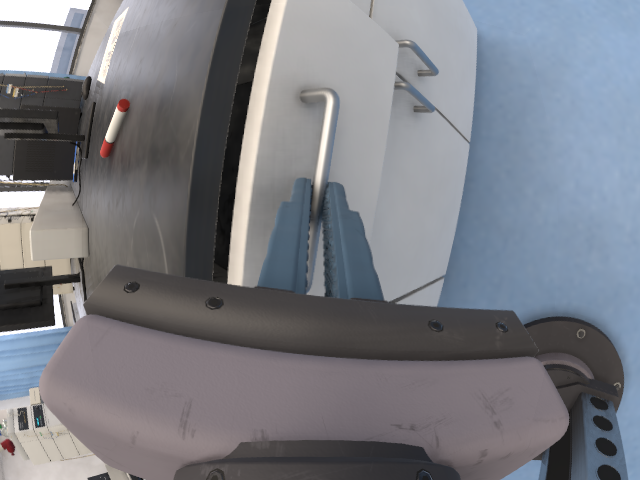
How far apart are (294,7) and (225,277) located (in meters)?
0.370

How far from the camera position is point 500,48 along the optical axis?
0.683 meters

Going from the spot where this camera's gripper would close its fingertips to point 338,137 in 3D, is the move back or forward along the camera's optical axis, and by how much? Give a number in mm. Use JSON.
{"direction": "forward", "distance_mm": 38}

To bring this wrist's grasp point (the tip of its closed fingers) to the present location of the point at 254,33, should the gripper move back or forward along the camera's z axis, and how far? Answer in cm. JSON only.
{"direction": "forward", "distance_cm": 4.2}

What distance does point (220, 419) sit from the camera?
0.045 meters

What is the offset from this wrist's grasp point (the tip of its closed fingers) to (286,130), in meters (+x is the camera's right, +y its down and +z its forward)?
(-0.021, -0.046, -0.005)

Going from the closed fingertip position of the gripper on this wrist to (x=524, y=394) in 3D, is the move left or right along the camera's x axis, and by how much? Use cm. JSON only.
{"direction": "right", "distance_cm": 5.2}

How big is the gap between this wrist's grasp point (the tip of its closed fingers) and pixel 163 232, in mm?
127

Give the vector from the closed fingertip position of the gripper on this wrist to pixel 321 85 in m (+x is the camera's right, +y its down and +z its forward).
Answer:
(0.003, -0.090, 0.008)

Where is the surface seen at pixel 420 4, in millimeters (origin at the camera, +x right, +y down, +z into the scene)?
(170, -399, 385)

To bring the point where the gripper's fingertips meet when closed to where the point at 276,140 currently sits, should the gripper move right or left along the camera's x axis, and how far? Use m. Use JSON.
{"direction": "left", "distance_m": 0.028}

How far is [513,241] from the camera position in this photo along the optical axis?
0.730 metres

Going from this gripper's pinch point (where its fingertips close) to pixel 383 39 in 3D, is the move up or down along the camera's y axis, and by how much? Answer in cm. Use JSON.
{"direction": "up", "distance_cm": 17.4}

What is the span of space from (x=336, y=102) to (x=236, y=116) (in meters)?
0.312

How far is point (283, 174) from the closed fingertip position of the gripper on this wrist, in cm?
2.9

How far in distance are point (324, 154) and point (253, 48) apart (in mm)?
201

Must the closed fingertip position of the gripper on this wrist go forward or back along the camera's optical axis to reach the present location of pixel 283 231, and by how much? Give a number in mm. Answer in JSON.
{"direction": "back", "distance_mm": 76}

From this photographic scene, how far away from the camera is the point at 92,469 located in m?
2.862

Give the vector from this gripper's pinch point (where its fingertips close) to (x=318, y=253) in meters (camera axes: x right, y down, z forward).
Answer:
(0.001, 0.042, 0.055)

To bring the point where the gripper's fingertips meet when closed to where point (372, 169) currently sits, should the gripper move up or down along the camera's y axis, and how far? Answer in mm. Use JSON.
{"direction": "up", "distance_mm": 40}
